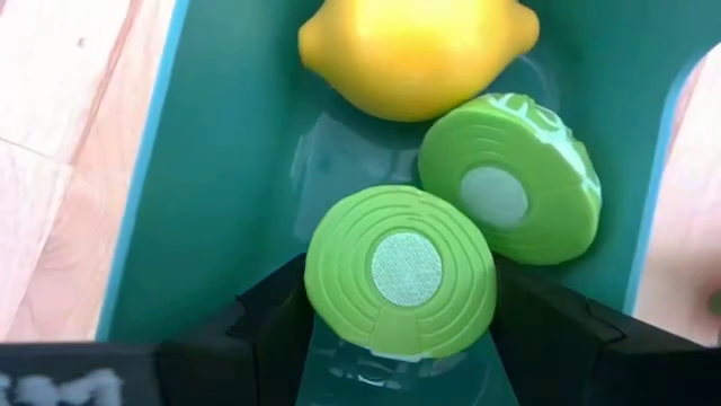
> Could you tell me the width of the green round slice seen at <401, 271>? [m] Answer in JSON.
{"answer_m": 0.046}
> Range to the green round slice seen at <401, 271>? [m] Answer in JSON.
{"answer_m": 0.089}
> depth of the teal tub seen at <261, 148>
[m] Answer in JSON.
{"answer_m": 0.111}
